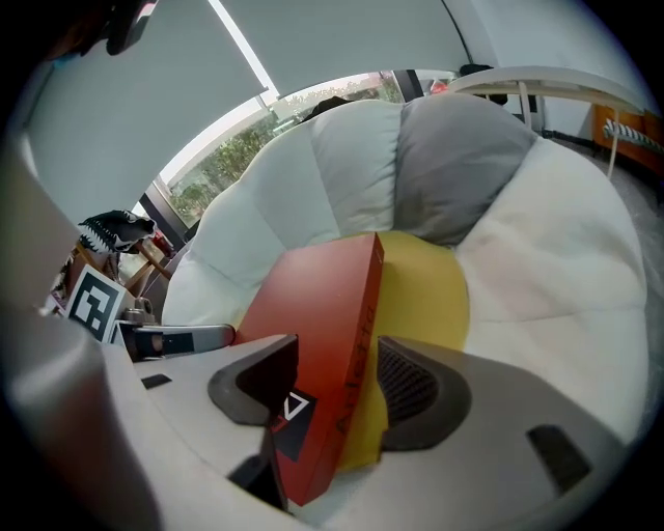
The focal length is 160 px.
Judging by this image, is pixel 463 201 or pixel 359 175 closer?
pixel 463 201

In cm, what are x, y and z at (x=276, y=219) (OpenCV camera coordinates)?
(-15.4, -10.1, 36.8)

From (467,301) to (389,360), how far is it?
4.43 inches

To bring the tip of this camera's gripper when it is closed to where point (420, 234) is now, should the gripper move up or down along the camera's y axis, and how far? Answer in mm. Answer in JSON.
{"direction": "up", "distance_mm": 94}

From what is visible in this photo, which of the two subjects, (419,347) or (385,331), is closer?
(419,347)

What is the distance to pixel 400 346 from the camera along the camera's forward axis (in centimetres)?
6.9

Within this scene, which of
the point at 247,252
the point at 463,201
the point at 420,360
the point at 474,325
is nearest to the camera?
the point at 420,360

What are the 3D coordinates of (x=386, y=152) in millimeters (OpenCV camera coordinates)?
(94, -209, 263)

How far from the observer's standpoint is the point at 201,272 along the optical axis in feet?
1.02

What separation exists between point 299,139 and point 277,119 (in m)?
0.56

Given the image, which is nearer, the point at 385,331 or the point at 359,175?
the point at 385,331

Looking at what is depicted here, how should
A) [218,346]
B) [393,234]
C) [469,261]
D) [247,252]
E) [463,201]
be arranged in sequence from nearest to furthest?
[218,346]
[469,261]
[463,201]
[393,234]
[247,252]

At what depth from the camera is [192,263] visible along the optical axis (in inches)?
12.56

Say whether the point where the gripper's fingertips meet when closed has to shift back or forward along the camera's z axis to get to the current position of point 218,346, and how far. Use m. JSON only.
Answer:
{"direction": "forward", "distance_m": 0.023}

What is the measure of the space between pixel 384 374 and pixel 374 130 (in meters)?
0.39

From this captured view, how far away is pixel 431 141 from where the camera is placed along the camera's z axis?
18.6 cm

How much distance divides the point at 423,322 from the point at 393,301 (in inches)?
1.61

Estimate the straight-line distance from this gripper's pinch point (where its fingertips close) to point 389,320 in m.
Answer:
0.07

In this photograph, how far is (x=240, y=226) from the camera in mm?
363

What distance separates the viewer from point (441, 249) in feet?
0.67

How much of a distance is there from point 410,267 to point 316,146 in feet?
1.12

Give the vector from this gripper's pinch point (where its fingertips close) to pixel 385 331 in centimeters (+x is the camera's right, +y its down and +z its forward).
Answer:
(5.4, 1.8, 3.7)

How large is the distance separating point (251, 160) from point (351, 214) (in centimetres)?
80.6

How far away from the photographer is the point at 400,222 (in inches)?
10.88

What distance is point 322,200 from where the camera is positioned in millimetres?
349

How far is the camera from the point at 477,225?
165 millimetres

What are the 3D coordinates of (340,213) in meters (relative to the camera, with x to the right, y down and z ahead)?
(0.006, -0.106, 0.345)
